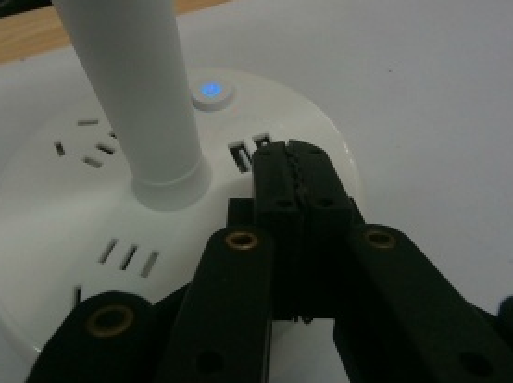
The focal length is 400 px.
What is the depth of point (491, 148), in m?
0.165
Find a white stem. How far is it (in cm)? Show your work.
Location: (123, 52)
Endpoints: (83, 70), (177, 25)
Apparent size = √((177 - 83)² + (70 - 25)²) = 104 px
Real size ≈ 2.2 cm
Depth = focal length × real size / apparent size = 400 × 2.2 / 104 = 8.5 cm
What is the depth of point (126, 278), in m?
0.105
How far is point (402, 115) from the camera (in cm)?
18.0
